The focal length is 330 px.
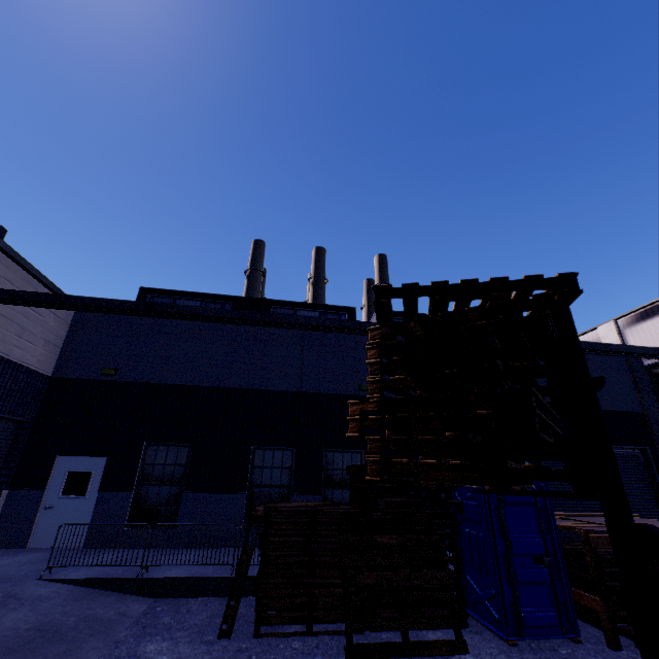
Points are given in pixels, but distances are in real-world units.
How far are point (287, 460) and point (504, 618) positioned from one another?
7.37 m

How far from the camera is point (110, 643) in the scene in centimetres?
531

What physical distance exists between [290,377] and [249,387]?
5.13 ft

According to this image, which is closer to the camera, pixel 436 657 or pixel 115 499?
pixel 436 657

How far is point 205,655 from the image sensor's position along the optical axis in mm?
5039

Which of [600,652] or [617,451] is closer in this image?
[600,652]

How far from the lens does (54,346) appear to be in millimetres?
11344

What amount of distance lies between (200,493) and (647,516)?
16827mm

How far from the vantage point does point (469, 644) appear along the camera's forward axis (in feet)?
18.4

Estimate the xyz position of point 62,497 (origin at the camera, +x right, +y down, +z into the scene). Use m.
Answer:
(-8.20, 5.17, 10.12)

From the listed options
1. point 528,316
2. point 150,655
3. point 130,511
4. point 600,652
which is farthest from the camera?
point 130,511

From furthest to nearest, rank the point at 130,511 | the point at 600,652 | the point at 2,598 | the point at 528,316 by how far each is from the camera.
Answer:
the point at 130,511, the point at 2,598, the point at 600,652, the point at 528,316

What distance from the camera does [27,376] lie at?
10.3 metres

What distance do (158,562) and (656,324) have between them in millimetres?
21275

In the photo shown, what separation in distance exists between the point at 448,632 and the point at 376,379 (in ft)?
18.5

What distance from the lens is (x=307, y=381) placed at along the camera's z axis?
12617 millimetres

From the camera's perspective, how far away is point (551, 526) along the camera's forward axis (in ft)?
21.3

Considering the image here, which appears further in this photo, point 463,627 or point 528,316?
point 463,627

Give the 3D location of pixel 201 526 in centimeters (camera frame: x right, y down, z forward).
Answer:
(-401, 616, 1030)

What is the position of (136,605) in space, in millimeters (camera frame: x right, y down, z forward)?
(-3918, 5611, 6688)

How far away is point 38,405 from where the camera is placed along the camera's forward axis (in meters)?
10.9

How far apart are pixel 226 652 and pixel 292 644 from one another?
3.50 feet

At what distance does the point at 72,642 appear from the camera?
203 inches
